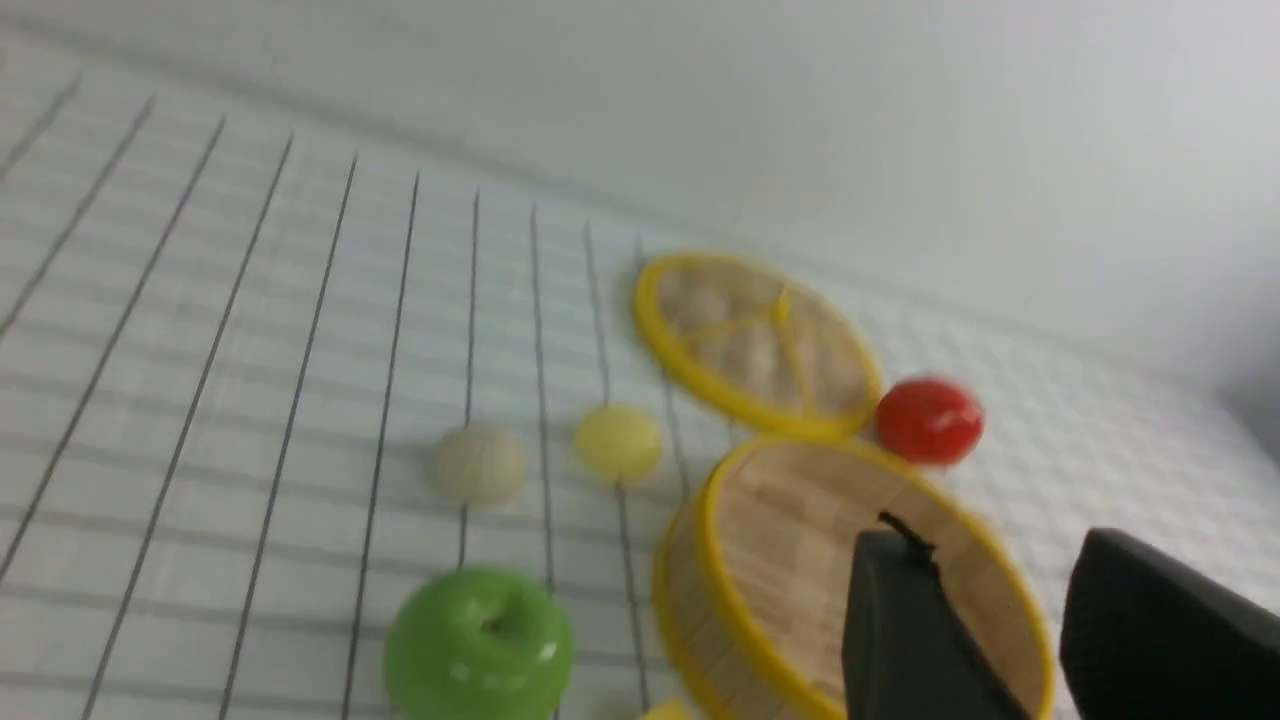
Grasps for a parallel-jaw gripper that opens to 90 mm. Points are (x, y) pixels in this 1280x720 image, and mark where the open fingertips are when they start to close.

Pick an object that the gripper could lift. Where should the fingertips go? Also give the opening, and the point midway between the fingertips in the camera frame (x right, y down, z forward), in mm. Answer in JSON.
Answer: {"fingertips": [[575, 416], [652, 489]], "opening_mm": 69, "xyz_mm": [-20, 51, 571]}

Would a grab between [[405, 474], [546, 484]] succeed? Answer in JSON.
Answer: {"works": true}

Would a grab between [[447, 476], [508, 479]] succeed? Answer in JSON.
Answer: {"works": false, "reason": "too_narrow"}

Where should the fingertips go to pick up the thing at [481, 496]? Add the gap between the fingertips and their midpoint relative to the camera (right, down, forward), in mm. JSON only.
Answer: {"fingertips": [[417, 475], [535, 480]], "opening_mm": 69, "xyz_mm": [-94, 60, 511]}

